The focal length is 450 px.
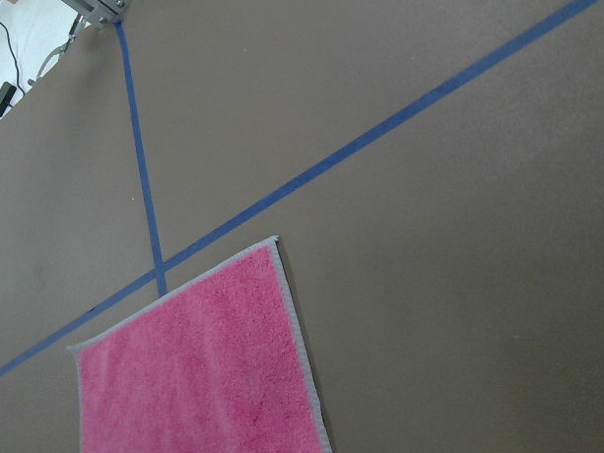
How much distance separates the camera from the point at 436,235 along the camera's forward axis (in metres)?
0.28

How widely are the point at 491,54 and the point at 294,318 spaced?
0.22 metres

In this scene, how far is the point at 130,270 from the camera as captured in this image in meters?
0.43

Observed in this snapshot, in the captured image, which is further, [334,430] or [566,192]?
[334,430]

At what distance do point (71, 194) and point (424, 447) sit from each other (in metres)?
0.46

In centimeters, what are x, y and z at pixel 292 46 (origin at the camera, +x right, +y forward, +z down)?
(-0.9, 39.9, -15.8)

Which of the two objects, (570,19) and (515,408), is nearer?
(515,408)

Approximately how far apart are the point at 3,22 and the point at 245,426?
4.006 feet

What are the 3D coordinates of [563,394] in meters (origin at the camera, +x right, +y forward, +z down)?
(0.130, 0.226, 0.084)

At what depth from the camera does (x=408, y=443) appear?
10.14 inches

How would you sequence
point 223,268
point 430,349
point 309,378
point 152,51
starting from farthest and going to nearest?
point 152,51, point 223,268, point 309,378, point 430,349

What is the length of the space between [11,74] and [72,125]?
22.34 inches

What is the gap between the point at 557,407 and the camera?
226 mm

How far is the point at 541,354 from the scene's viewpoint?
0.774 ft

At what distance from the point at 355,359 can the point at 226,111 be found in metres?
0.26

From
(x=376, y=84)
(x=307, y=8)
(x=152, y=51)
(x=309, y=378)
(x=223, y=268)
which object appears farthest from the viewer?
(x=152, y=51)

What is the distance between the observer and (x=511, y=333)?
245mm

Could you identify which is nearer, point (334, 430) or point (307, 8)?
point (334, 430)

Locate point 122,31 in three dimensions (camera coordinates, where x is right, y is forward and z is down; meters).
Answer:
(-0.224, 0.566, -0.245)

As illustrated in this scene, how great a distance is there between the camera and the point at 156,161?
1.498 feet

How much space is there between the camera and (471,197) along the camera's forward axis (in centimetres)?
27.8

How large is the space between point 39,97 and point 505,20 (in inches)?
24.02

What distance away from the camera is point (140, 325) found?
0.40 metres
